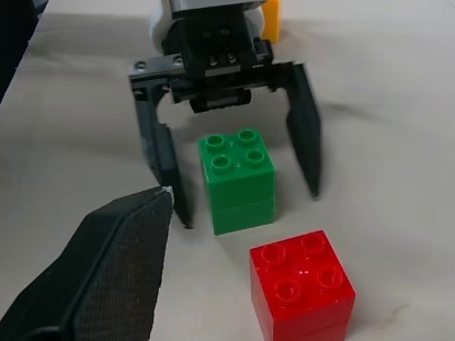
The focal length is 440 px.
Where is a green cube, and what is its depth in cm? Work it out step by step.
Location: (238, 169)
Endpoints: (231, 134), (245, 204)
Size in the image = √((245 − 231)² + (204 − 134)²) = 71 px
Actual size ≈ 3.3 cm
Depth = focal length × actual size ÷ size in the image = 440 × 3.3 ÷ 71 = 20.5 cm
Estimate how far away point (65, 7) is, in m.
0.39
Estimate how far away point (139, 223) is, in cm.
8.1
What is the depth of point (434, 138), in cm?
26.7
